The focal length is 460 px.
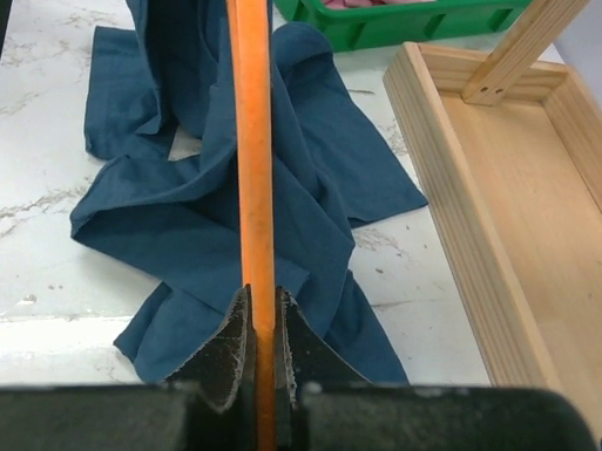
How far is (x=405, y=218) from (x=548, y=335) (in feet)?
0.531

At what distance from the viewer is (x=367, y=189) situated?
43.7cm

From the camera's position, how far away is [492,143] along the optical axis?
53.1 cm

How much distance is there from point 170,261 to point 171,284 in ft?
0.051

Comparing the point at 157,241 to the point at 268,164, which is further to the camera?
the point at 157,241

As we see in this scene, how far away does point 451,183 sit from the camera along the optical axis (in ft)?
1.391

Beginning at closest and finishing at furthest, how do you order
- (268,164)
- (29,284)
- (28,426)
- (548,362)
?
(28,426) → (268,164) → (29,284) → (548,362)

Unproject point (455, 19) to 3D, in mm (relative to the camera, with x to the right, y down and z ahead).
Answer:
(189, -253, 581)

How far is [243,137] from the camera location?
0.314ft

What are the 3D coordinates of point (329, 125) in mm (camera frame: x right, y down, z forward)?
(27, -99, 462)

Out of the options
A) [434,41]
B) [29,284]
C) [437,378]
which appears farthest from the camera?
[434,41]

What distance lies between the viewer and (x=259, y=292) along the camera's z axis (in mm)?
107

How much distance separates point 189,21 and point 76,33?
17.9 cm

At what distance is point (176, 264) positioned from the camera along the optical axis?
302mm

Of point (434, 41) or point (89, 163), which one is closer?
point (89, 163)

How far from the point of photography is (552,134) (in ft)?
1.886

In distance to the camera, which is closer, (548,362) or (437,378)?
(548,362)

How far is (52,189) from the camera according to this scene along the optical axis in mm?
341

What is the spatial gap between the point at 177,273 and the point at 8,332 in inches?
4.53

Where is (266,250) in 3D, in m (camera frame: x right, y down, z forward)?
(-0.008, 0.006, 0.104)

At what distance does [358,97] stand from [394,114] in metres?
0.043

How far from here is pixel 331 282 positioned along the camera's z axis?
0.314 m

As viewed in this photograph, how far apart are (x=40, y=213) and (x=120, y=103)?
0.124 m
